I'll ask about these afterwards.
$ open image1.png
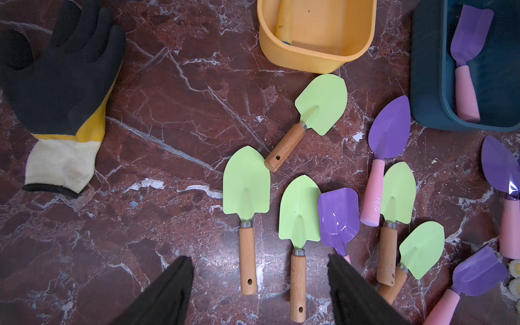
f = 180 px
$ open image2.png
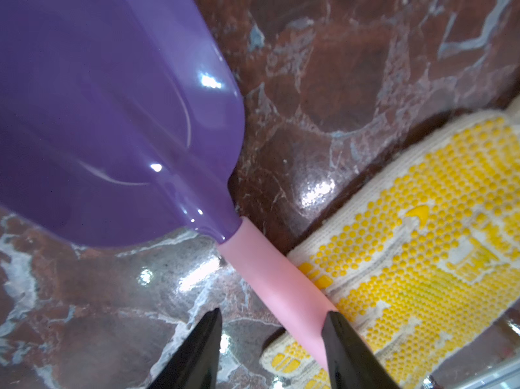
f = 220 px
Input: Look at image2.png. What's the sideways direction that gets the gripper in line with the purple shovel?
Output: left
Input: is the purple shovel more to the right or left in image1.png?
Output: right
